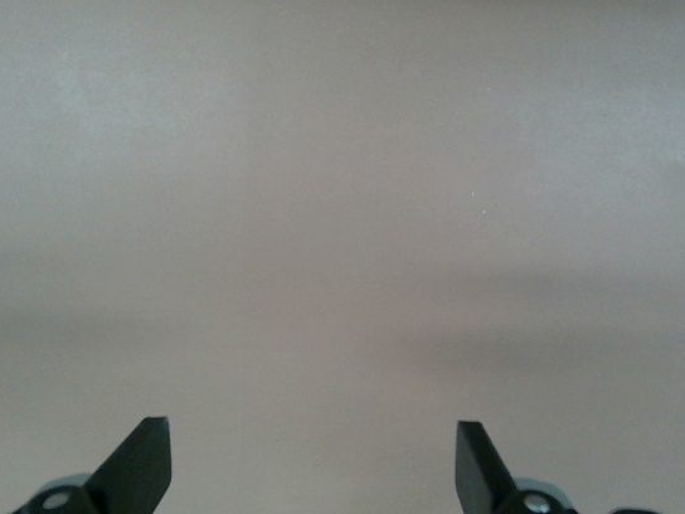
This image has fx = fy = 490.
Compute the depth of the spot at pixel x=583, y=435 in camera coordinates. ~22.6 inches
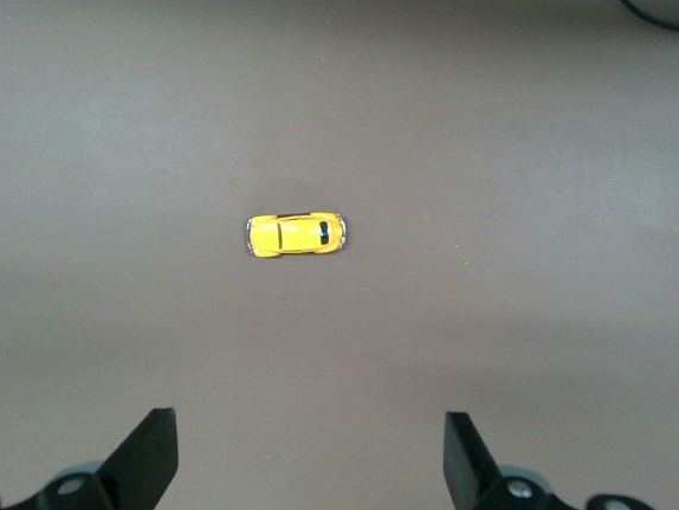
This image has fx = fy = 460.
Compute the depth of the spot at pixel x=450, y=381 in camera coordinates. ~21.6 inches
